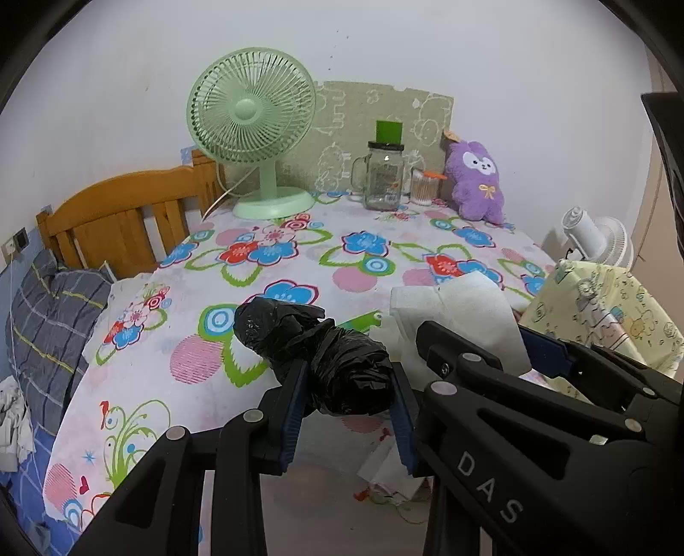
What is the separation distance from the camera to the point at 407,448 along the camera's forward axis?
0.066 meters

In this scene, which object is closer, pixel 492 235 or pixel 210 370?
pixel 210 370

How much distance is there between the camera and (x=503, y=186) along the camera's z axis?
601 millimetres

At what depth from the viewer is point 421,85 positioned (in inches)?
17.62

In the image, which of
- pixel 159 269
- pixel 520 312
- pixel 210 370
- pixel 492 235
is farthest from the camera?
pixel 492 235

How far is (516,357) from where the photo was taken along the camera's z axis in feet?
0.360

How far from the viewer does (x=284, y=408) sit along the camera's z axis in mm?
80

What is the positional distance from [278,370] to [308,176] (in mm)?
574

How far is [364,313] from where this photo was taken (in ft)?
0.875

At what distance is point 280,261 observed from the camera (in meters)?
0.342

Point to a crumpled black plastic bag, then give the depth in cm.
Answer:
[325,355], 11.5 cm

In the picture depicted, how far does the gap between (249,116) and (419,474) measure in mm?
438

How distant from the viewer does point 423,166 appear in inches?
22.78

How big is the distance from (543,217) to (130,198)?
1.267 m

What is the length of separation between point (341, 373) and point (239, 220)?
44.7cm

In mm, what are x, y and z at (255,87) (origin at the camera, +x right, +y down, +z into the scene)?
(-133, -313, 279)

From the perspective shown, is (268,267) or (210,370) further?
(268,267)

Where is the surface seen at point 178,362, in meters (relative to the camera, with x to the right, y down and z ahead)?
(-0.154, 0.058, 0.202)
